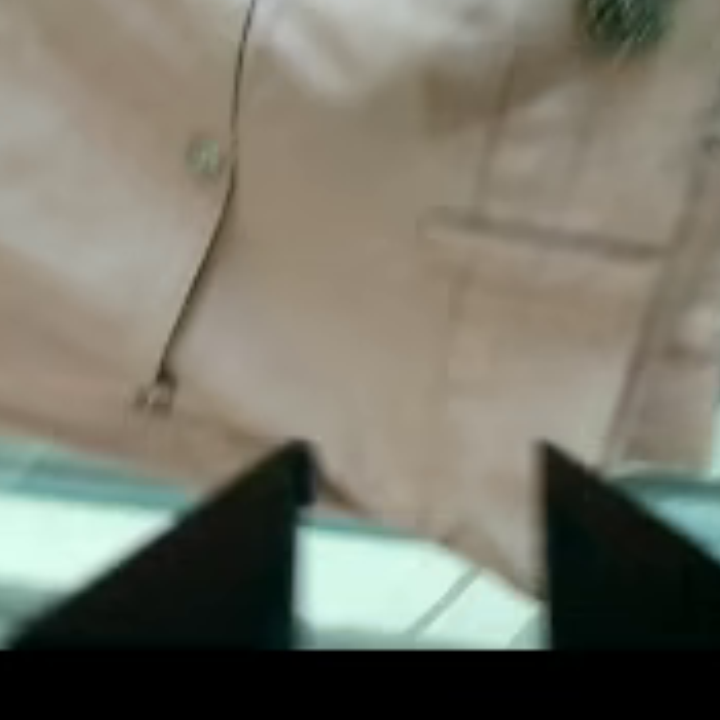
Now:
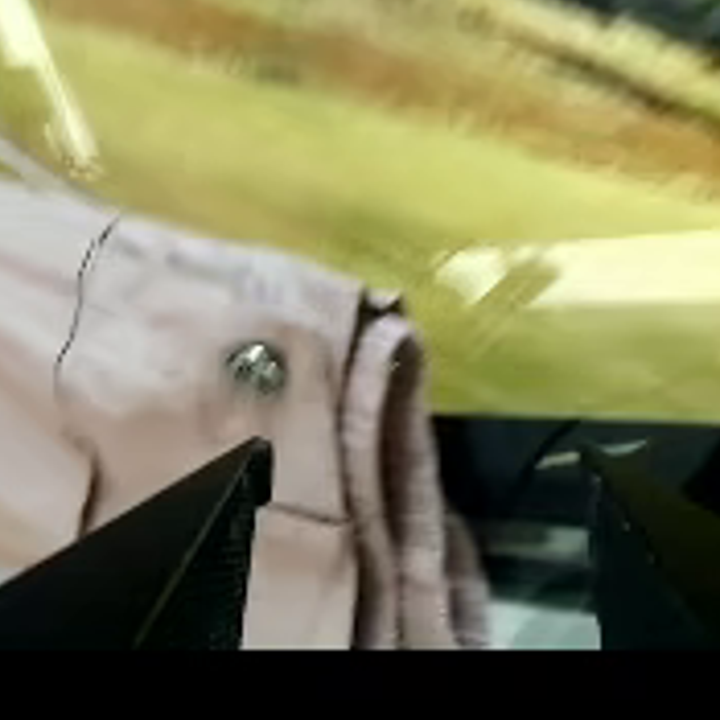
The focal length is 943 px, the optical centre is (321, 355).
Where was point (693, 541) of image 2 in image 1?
on the gripper
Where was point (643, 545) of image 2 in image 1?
on the gripper
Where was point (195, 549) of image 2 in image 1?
on the gripper
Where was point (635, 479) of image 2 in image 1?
on the gripper
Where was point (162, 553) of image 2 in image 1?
on the gripper
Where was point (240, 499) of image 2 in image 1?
on the gripper
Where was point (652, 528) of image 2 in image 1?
on the gripper
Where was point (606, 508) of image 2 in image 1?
on the gripper
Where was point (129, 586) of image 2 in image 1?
on the gripper
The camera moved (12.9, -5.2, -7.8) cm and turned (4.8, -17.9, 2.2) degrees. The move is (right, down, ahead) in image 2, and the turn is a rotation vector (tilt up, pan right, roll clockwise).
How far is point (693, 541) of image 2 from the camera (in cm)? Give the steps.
Match in image 1: it moves with the camera, so can't triangulate
Depth by eye ≈ 11.9 cm
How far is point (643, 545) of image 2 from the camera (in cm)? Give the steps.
Match in image 1: it moves with the camera, so can't triangulate
Depth by eye ≈ 12.6 cm
